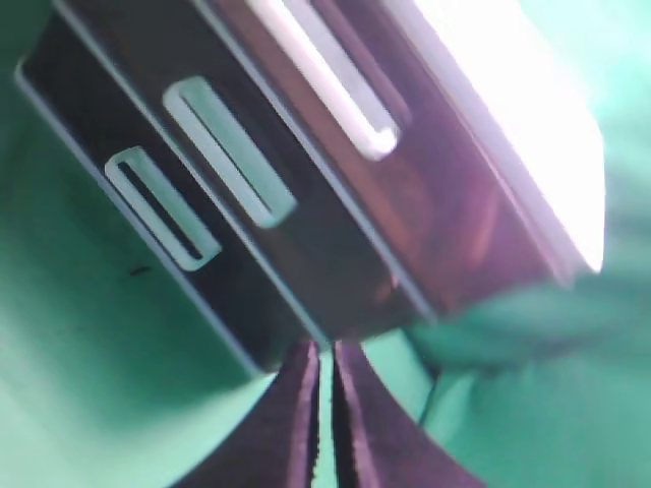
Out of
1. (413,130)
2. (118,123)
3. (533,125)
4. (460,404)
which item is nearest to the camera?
(413,130)

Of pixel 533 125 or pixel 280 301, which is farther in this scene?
pixel 280 301

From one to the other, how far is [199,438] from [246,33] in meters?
0.294

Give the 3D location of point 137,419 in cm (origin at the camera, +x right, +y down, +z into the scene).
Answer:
(-13.4, 13.7, 35.5)

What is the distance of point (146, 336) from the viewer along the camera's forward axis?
384 mm

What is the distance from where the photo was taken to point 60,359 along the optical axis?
13.15 inches

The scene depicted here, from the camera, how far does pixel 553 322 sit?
0.543 metres

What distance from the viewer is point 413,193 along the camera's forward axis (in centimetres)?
28.9

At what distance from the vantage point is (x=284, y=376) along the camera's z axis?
0.310 feet

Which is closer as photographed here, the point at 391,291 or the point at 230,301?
the point at 391,291

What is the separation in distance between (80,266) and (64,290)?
2.2 centimetres

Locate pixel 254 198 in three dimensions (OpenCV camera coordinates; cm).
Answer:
(-4.6, -1.7, 31.7)

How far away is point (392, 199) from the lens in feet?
0.972

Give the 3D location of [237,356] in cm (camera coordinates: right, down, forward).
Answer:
(-7.6, 11.1, 42.4)

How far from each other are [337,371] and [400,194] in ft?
0.667

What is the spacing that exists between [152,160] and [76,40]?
95 millimetres

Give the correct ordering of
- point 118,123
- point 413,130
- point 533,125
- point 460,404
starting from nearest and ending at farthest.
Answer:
point 413,130
point 533,125
point 118,123
point 460,404

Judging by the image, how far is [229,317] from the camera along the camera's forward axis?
39.7cm

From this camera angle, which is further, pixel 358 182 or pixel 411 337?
pixel 411 337

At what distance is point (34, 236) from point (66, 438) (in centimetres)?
13.9

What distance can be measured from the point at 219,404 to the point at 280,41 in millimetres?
285

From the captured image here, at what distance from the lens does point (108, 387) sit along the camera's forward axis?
0.349 m

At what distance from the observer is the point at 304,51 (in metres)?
0.267
